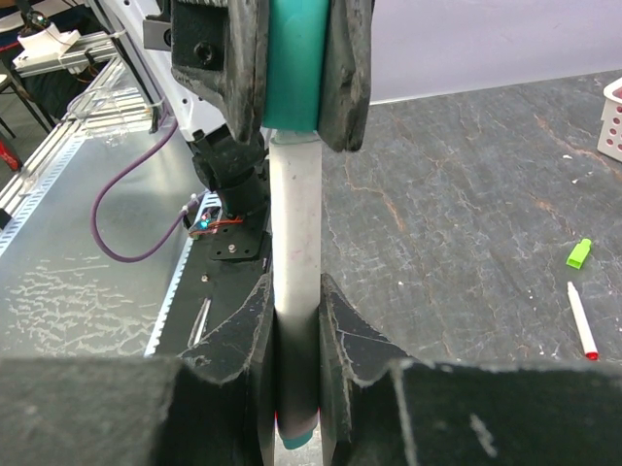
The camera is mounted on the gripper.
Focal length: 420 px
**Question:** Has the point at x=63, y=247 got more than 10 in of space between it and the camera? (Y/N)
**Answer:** Y

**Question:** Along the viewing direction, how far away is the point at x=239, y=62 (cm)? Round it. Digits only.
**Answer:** 8

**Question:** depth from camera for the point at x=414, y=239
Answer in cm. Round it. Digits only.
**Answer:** 51

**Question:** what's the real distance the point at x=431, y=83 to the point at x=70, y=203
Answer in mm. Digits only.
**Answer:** 671

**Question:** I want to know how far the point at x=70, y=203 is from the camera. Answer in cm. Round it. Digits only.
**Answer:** 73

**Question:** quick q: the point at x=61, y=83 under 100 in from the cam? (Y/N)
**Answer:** Y

